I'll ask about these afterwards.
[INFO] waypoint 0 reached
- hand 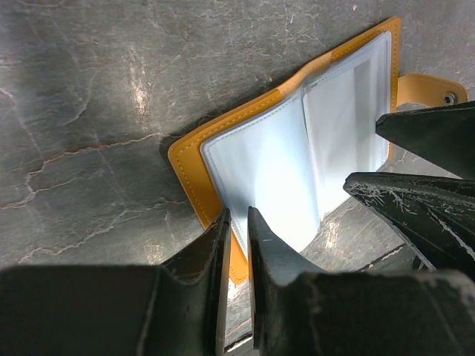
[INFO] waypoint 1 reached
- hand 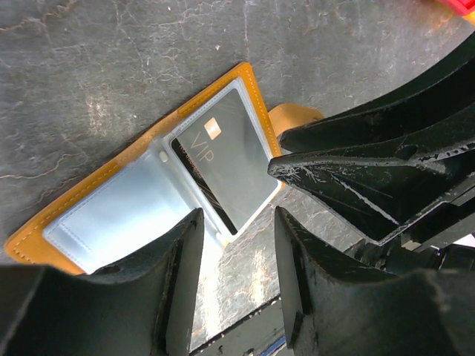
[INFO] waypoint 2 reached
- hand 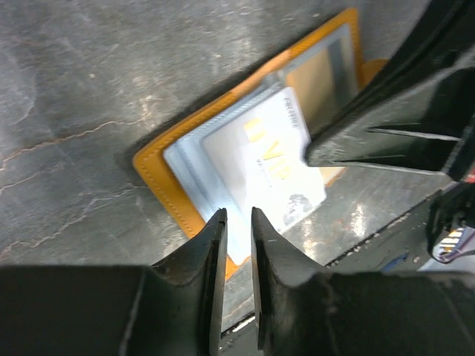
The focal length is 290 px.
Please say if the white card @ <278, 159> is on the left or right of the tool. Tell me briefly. Hmm, right.
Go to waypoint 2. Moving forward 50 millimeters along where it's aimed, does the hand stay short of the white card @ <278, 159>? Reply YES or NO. NO
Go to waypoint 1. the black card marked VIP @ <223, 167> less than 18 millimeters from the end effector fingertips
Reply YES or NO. NO
